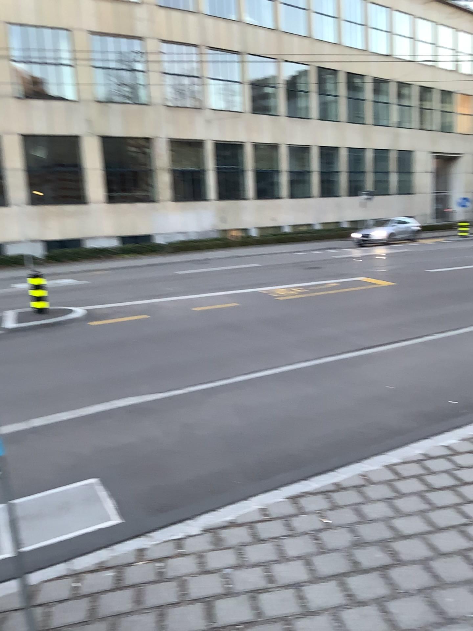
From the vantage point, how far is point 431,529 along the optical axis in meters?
2.62

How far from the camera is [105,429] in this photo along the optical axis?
4477 mm

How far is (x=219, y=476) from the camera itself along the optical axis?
3.44m

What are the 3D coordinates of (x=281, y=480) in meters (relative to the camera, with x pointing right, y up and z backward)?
(0.29, -1.09, -3.30)

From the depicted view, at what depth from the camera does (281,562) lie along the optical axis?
98.0 inches

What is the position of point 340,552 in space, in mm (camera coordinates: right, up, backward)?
(505, -1175, -2525)

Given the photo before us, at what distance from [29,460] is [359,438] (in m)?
2.46

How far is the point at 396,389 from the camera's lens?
4828mm

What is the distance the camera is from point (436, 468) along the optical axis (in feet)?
10.7

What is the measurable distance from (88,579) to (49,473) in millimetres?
1344

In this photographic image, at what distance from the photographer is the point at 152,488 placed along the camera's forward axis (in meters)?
3.35

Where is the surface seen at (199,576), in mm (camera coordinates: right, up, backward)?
(-167, -1247, -2432)

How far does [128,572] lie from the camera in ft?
8.27

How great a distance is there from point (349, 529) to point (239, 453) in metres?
1.21

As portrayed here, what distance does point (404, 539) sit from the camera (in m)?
2.57
